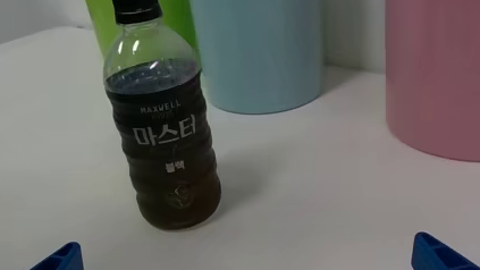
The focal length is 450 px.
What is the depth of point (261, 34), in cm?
47.1
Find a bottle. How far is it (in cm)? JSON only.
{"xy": [153, 87], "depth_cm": 29.2}
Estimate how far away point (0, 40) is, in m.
1.322
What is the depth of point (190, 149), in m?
0.321
